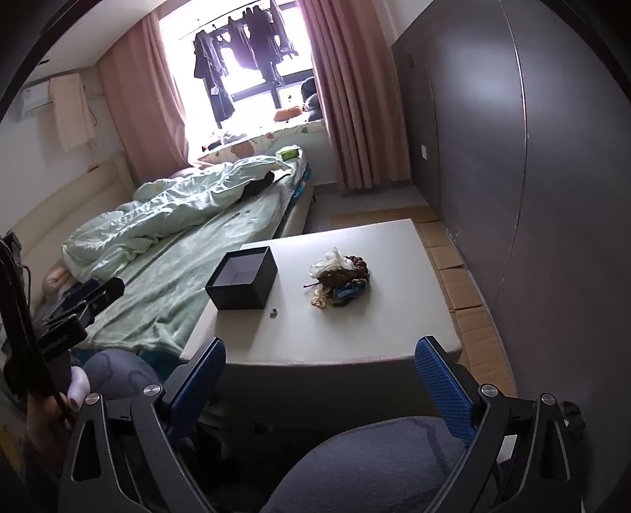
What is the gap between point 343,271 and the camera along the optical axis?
0.399m

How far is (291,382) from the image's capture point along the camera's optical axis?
1.081 feet

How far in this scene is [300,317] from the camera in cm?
38.1

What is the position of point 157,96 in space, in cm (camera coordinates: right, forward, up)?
(-137.3, 131.1, 149.7)

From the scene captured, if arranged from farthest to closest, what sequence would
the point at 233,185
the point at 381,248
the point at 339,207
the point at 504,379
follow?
the point at 339,207, the point at 233,185, the point at 504,379, the point at 381,248

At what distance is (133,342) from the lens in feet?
1.347

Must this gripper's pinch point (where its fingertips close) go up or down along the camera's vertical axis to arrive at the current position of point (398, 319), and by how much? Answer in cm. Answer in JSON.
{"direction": "down", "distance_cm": 3.0}

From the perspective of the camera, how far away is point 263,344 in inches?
13.72

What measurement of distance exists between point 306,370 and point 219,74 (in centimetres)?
267.2

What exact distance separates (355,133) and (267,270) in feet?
4.943

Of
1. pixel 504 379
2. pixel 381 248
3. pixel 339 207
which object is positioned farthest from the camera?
pixel 339 207

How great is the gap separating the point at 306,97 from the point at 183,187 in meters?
1.331

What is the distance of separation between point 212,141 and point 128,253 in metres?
1.960

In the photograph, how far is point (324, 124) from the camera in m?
1.627

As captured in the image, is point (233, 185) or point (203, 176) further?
point (203, 176)

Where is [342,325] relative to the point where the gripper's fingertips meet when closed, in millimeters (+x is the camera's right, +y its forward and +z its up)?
(32, 218, -42)

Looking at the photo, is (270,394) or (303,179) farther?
(303,179)

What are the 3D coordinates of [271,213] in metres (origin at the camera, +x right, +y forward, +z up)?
(-0.177, 0.889, 0.219)

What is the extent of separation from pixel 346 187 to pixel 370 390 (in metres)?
1.757

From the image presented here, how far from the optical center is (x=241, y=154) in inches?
71.98

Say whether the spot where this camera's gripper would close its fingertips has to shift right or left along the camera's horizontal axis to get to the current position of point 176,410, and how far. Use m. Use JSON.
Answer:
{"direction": "left", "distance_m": 0.049}

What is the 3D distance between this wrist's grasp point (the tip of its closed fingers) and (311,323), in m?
0.239

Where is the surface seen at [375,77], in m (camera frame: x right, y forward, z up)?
(0.393, 1.266, 1.357)

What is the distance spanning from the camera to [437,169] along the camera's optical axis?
3.729 ft

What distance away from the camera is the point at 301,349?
1.072 feet

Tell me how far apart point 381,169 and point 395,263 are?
1.558m
